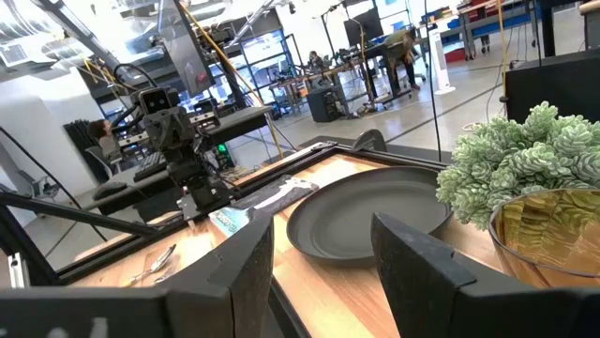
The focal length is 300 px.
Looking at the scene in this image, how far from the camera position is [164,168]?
113.1 cm

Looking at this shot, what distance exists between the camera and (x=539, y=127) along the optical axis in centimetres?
26.8

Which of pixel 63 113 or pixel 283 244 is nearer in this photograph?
pixel 283 244

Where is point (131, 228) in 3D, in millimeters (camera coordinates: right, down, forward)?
(-371, 130, 672)

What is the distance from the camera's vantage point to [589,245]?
21.5 centimetres

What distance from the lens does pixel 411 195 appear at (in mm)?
476

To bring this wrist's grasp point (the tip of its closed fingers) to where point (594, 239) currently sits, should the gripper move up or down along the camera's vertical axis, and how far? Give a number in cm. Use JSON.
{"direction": "down", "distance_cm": 3.1}

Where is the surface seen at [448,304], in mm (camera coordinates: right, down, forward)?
(33, 29, 65)

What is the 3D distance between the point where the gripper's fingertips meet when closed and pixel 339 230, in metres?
0.369

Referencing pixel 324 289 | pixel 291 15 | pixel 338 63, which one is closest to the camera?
pixel 324 289

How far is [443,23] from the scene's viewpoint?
4798 mm

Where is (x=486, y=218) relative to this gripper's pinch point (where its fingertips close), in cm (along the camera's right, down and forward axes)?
(16.1, 2.5, 16.5)

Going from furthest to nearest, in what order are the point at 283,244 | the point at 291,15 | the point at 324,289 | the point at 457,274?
the point at 291,15 > the point at 283,244 > the point at 324,289 > the point at 457,274

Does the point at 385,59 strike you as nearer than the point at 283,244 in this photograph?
No

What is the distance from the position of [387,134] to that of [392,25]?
2.566m

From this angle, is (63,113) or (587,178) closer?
(587,178)

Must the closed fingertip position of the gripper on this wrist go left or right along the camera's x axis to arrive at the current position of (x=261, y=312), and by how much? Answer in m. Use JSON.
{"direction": "left", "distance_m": 0.021}

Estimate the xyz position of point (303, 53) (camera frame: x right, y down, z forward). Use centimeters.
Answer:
(8.9, -196.2, 509.9)

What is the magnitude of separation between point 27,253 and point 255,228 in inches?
30.38

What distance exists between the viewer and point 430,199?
1.457 ft

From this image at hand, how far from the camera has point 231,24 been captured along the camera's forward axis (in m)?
4.643

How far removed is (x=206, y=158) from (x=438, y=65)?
3985 millimetres

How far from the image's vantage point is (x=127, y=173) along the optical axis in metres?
1.209

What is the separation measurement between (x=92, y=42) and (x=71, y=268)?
3.637m

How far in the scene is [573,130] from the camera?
0.781 feet

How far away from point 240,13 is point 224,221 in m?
4.807

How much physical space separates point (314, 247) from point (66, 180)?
5.627 m
